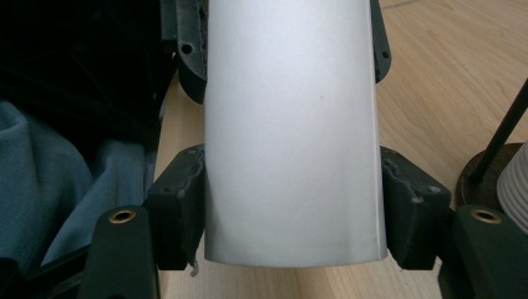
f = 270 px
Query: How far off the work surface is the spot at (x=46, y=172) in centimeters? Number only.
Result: 6.2
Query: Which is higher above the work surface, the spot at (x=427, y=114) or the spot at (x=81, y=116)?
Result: spot at (x=81, y=116)
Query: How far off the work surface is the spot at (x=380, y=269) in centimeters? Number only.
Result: 0.0
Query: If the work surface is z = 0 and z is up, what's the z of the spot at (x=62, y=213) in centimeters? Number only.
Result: 4.5
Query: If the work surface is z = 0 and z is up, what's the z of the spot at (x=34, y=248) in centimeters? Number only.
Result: 5.3
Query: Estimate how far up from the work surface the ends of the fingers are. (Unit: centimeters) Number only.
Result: 10.5
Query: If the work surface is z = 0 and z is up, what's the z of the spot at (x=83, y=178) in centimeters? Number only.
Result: 3.6
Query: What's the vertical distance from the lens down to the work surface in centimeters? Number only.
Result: 19.6
